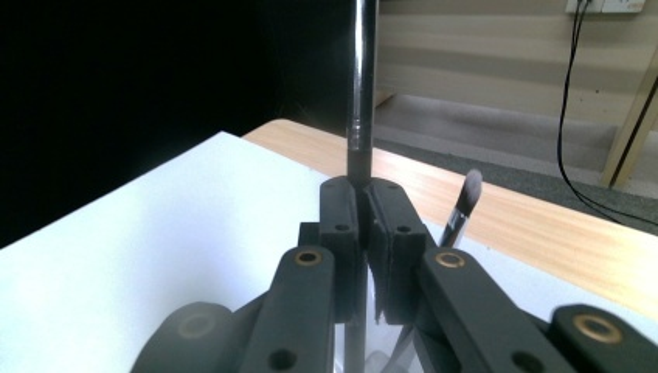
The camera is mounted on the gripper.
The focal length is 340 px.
The camera sees the spot at (582,111) at a depth of 1122mm.
The camera sees the thin dark brush handle at (360,94) at a depth of 80mm.
The camera sees the spot at (242,173) at a depth of 399mm.
The camera sees the spot at (640,195) at a depth of 1166mm.
The camera sees the spot at (632,322) at a depth of 200mm.
The camera sees the spot at (159,316) at a depth of 256mm.
Relative to the camera, the spot at (491,156) sits at a depth of 1477mm.
Relative to the camera, the spot at (529,151) sits at a depth of 1449mm.
